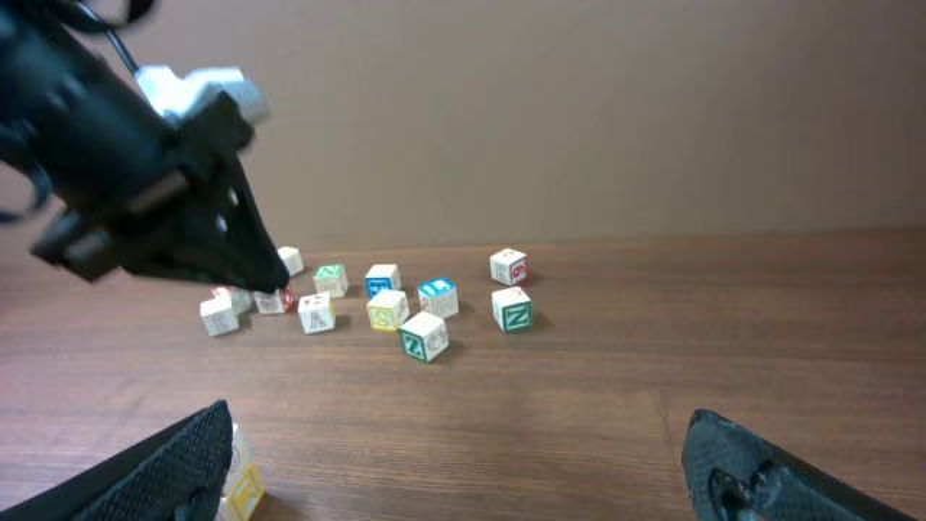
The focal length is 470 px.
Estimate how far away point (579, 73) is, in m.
0.537
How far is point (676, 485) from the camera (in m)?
0.283
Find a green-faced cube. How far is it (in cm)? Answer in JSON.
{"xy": [329, 274], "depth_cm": 54.5}
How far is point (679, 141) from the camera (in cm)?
55.3
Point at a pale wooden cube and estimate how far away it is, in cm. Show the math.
Position in the image: (510, 261)
Endpoints: (491, 267), (527, 267)
Size in pixels = 527 − 491 = 36 px
Real size ≈ 4.1 cm
Depth = focal length × real size ÷ size in pixels = 470 × 4.1 ÷ 36 = 53.5 cm
